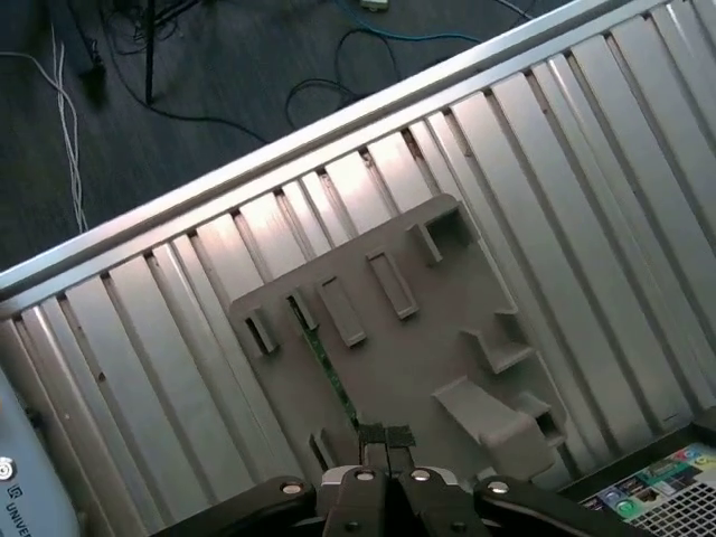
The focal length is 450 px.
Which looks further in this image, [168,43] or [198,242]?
[168,43]

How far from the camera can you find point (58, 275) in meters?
0.363

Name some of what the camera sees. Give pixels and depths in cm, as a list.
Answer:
- rail (224,178): 37.0 cm
- grey holder plate (420,326): 36.2 cm

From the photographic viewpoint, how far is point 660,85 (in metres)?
0.381

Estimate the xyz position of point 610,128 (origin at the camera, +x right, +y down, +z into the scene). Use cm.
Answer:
(22.1, -12.8, 38.2)

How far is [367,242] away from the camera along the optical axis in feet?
1.195

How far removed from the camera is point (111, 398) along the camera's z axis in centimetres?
36.4

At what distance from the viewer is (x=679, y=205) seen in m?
0.378

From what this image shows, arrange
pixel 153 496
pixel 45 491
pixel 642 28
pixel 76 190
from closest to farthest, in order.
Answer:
1. pixel 45 491
2. pixel 153 496
3. pixel 642 28
4. pixel 76 190

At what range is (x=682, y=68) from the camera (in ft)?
1.254

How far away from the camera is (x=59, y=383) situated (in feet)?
1.186

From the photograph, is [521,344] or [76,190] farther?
[76,190]

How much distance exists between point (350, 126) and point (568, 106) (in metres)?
0.190

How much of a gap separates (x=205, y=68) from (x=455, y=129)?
3.501 ft

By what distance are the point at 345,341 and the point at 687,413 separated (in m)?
0.298

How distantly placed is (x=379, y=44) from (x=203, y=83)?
501 millimetres

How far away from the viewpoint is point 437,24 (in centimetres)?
123.6

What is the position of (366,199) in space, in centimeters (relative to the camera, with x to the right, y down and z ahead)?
(0.9, -6.3, 37.2)
